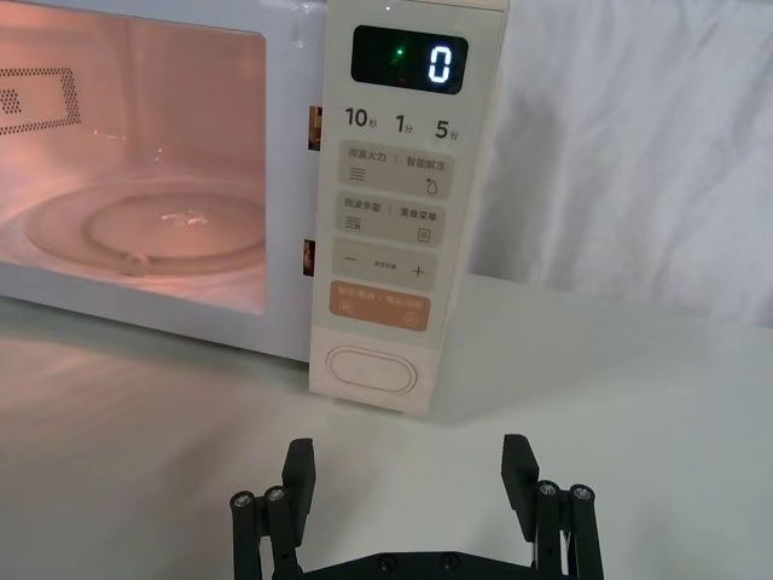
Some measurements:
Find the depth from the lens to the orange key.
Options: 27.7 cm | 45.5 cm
27.7 cm
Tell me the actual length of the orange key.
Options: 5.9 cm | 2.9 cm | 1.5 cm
5.9 cm
